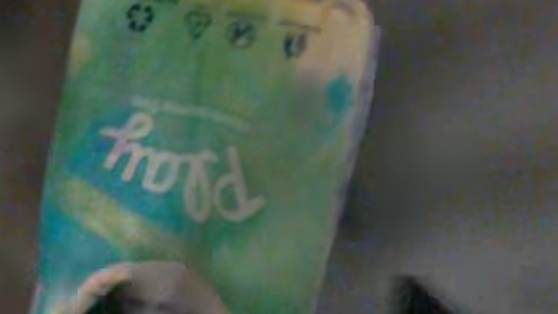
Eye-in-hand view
Operator: Tell me the distance between the spot at x=240, y=179 and the green tissue pack at x=208, y=198. Use centimetres. Just the number.
Robot: 0.7
Operator: Find the real distance, not the image one, between the spot at x=523, y=215 and the spot at x=225, y=144. Use centimetres. Just the number.
Robot: 8.2
Operator: Which of these two is further from the camera: the spot at x=225, y=144, the spot at x=459, y=227?
Robot: spot at x=459, y=227
Operator: Identify the one closer to the camera: the spot at x=391, y=157 or the spot at x=240, y=179.
Robot: spot at x=240, y=179
Operator: Is the spot at x=400, y=32 farther from the camera than the green tissue pack at x=208, y=198, or is it the other way around?
Robot: spot at x=400, y=32
Operator: Between the spot at x=459, y=227 and the spot at x=34, y=12, how far is it in centimetres? Just the number.
Robot: 12.9
Operator: Check whether the distance from the camera to the spot at x=523, y=215 exceeds 7.2 cm.
Robot: Yes.
